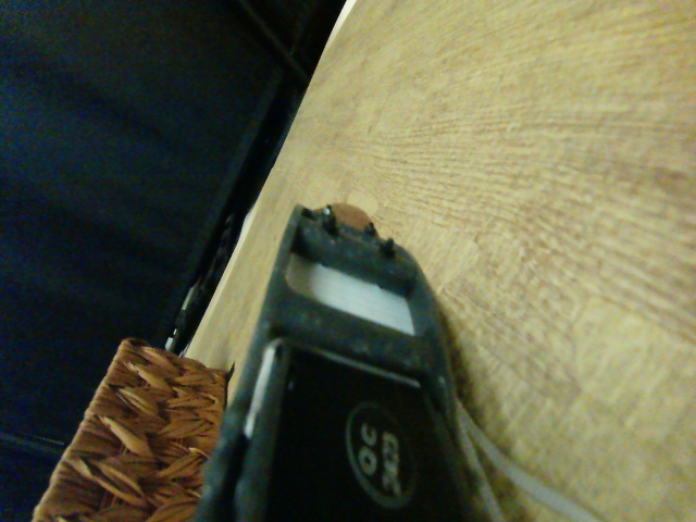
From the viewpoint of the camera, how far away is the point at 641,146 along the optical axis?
0.212 ft

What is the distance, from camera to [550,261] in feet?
0.236

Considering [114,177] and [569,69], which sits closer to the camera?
[569,69]

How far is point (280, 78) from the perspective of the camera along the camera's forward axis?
725 millimetres

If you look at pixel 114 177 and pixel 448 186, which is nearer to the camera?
pixel 448 186

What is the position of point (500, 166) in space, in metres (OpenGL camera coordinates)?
(0.058, 0.020, -0.098)

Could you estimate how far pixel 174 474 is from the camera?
7.55 inches

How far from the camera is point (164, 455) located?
0.651ft

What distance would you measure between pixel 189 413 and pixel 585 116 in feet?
0.873

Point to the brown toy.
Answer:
[348, 211]

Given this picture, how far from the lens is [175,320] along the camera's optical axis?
0.738 m

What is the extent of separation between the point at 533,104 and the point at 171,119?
691 millimetres

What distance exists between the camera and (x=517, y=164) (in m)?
0.092

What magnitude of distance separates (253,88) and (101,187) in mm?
360

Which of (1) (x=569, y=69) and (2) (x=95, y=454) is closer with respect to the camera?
(1) (x=569, y=69)

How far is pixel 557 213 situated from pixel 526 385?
0.039 meters

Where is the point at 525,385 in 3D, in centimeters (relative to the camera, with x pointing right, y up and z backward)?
(4.4, -3.1, -6.5)

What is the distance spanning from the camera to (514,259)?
8.0 centimetres
